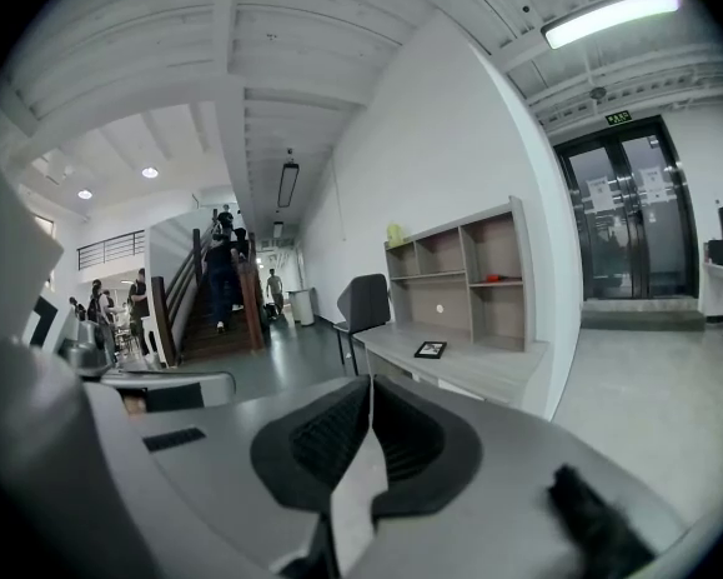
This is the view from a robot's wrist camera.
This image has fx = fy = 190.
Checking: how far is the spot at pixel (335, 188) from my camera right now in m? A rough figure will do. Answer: 2.3 meters
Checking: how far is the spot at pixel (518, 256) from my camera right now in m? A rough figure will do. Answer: 0.7 meters
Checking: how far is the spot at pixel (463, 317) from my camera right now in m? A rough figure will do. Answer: 1.0 meters
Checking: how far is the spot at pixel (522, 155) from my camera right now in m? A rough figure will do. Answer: 0.5 meters
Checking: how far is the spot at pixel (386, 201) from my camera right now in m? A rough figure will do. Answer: 1.4 meters
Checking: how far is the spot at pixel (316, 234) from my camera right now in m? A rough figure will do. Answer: 3.4 meters
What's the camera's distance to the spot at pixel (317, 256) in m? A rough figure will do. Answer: 3.5 meters
